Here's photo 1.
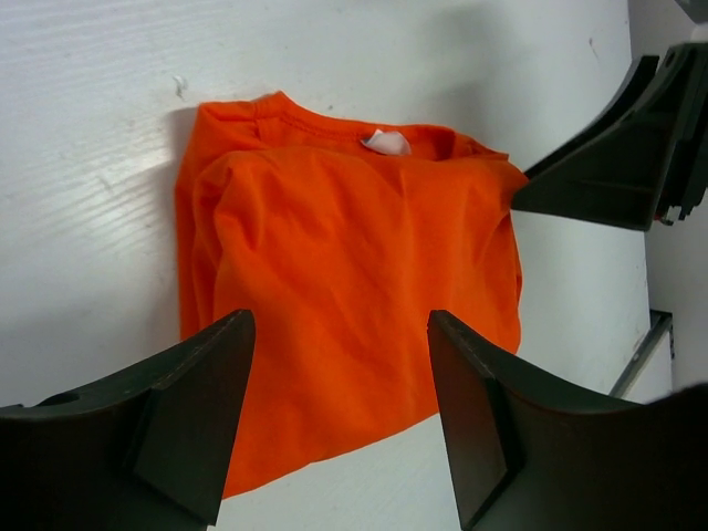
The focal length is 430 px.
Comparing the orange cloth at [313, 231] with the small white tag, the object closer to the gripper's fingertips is the orange cloth.
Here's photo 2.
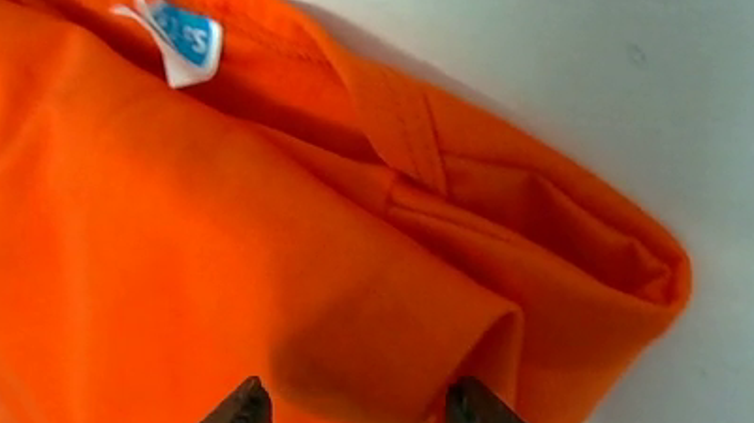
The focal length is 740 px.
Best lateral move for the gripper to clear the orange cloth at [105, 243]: right.
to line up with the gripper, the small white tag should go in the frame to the right.
